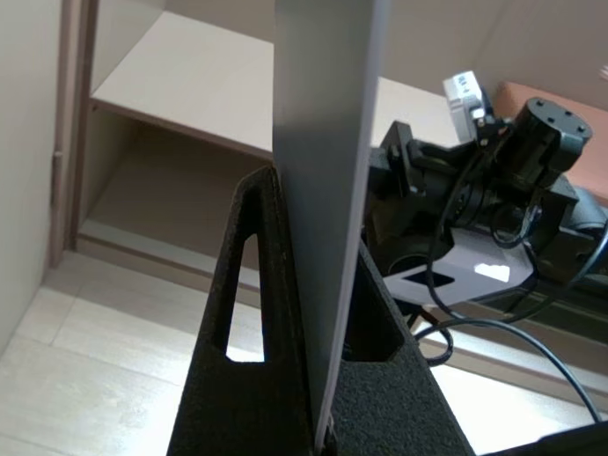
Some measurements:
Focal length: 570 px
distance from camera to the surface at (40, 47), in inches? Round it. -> approx. 31 inches
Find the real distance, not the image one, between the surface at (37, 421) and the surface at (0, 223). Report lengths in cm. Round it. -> approx. 36 centimeters
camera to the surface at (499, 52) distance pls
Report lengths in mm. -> approx. 1358 millimeters
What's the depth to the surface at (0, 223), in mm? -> approx. 820 millimeters
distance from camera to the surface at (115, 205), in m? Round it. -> approx. 1.31 meters
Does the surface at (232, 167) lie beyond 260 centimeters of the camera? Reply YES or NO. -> NO
